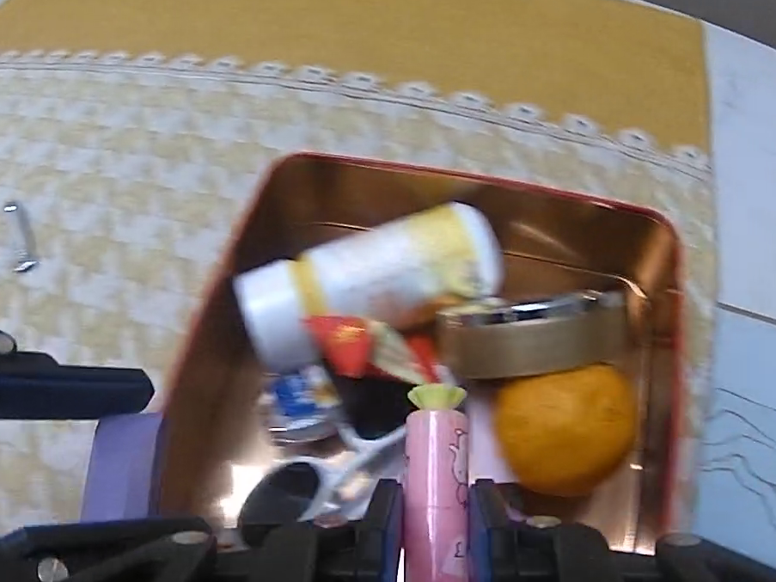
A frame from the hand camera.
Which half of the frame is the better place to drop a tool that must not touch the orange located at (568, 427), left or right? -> left
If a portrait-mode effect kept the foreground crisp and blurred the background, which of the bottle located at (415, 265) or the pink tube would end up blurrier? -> the bottle
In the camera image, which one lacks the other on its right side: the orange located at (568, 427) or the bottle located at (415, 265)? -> the orange
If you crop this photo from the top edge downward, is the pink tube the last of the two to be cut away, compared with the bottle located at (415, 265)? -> yes
